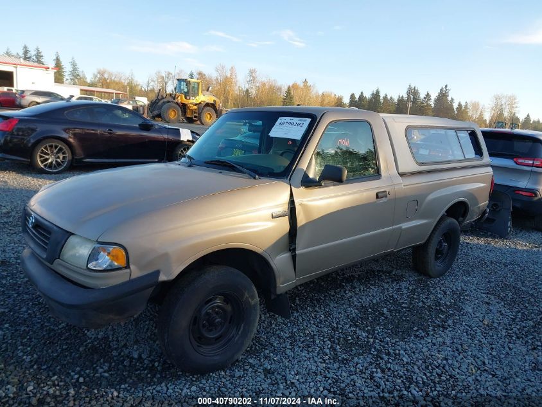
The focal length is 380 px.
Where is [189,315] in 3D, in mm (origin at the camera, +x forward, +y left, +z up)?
(2372, 511, -698)

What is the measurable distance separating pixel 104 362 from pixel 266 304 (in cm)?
124

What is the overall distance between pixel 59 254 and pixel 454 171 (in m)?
4.10

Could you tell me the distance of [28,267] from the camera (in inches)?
99.9

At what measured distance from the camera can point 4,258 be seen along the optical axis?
394 centimetres

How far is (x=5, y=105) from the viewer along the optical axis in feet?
90.5

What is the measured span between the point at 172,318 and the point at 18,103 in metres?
31.5

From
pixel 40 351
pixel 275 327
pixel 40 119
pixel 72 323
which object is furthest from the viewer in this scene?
pixel 40 119

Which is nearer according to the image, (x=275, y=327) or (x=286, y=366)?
(x=286, y=366)

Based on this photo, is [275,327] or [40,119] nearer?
[275,327]

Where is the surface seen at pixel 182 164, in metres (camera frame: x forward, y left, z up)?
(3.52, 0.82, 0.36)

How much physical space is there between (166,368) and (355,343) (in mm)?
1480

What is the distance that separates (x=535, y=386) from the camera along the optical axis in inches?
108

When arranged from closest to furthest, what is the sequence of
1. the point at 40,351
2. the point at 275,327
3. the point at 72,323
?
the point at 72,323 → the point at 40,351 → the point at 275,327

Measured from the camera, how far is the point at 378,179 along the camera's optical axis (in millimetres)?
3546

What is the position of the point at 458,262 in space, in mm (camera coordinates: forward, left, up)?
(5087, -2520, -792)

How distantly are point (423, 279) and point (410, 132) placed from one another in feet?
5.62

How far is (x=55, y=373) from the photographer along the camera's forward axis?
96.3 inches

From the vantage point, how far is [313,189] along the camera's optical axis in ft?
9.88

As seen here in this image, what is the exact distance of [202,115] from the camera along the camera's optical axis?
1083 inches

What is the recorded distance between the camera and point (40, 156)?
7.60 metres

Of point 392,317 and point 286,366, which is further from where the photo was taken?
point 392,317

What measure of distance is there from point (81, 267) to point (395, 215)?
278cm
